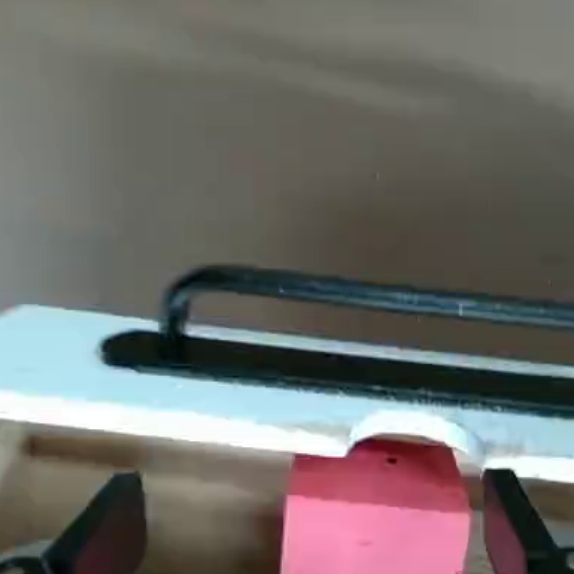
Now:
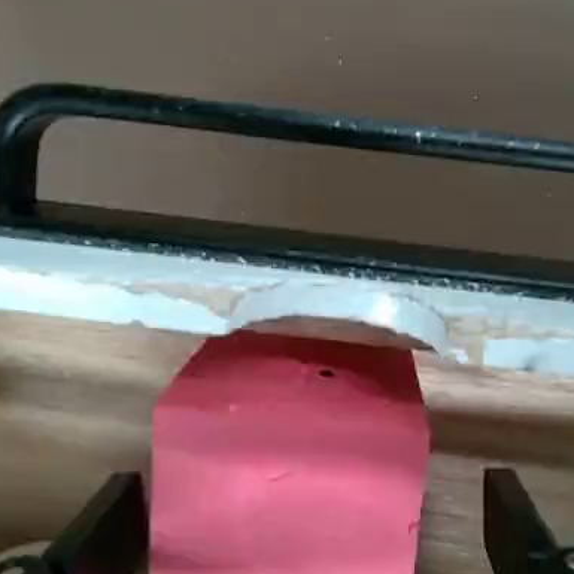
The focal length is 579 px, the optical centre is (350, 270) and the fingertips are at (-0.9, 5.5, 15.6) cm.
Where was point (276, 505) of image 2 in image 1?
[364, 562]
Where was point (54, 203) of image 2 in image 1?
[203, 340]
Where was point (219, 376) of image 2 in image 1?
[322, 466]
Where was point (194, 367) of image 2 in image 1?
[307, 462]
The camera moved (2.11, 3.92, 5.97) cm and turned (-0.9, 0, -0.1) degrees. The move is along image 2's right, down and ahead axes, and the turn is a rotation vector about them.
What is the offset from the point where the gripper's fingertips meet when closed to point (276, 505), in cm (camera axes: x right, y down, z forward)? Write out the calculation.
Match in image 1: (364, 562)
Lens distortion: small
Without the rotation = (364, 562) rotated by (0.9, 0, 0.1) degrees = (363, 551)
Shift in x = 363 - 276 = 87 px
Pixels from centre = 363 - 350 = 13 px
Depth = (focal length × move right - pixels from centre × move ahead) / shift = (579 × 2.11 - 13 × 5.97) / 87 = (1221.69 - 77.61) / 87 = 1144.08 / 87 = 13.2 cm
Right of the camera = (x - centre x) × depth / focal length = (276 - 350) × 13.2 / 579 = -1.7 cm
Down from the camera = (y - centre y) × depth / focal length = (505 - 270) × 13.2 / 579 = 5.4 cm
From the fingertips = (right, down, depth) - fingertips = (-1.7, 5.4, 13.2) - (-0.9, 5.5, 15.6) = (-0.8, -0.1, -2.4) cm
Between the fingers? yes
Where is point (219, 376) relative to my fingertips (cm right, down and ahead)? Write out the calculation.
Match in image 1: (322, 466)
Lens distortion: small
Without the rotation = (322, 466) rotated by (0.9, 0, 0.1) degrees = (322, 456)
Shift in x = 322 - 219 = 103 px
Pixels from centre = 322 - 350 = -28 px
Depth = (focal length × move right - pixels from centre × move ahead) / shift = (579 × 2.11 - (-28) × 5.97) / 103 = (1221.69 - (-167.16)) / 103 = 1388.85 / 103 = 13.5 cm
Right of the camera = (x - centre x) × depth / focal length = (219 - 350) × 13.5 / 579 = -3.1 cm
Down from the camera = (y - centre y) × depth / focal length = (376 - 270) × 13.5 / 579 = 2.5 cm
From the fingertips = (right, down, depth) - fingertips = (-3.1, 2.5, 13.5) - (-0.9, 5.5, 15.6) = (-2.2, -3.0, -2.1) cm
Between the fingers? no
